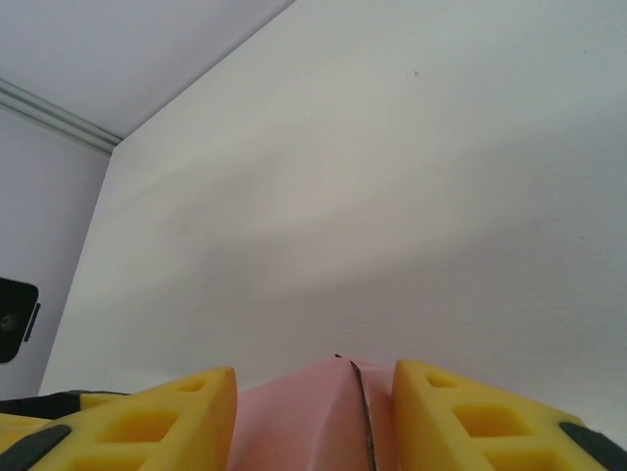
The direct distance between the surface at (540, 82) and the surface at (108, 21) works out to fifty-two centimetres.
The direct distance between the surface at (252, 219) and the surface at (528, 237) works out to twenty-one centimetres.
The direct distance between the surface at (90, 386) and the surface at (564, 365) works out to forty-six centimetres.
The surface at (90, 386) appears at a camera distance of forty-three centimetres.
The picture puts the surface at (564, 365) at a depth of fourteen centimetres.
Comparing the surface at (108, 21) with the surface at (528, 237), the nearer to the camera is the surface at (528, 237).
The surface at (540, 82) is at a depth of nineteen centimetres.
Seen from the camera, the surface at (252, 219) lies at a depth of thirty-one centimetres.
